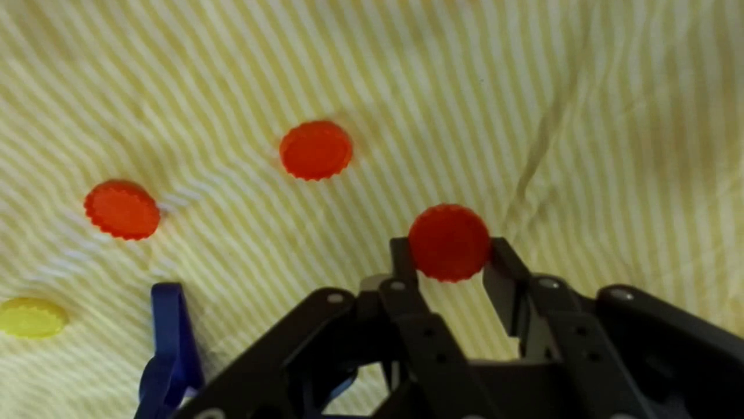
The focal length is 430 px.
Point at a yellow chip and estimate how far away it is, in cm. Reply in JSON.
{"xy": [32, 318], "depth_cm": 23.3}
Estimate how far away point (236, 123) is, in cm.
18.2
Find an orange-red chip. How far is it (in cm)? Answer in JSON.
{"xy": [451, 235], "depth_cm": 15.1}
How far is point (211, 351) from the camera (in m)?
0.261
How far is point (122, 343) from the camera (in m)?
0.254
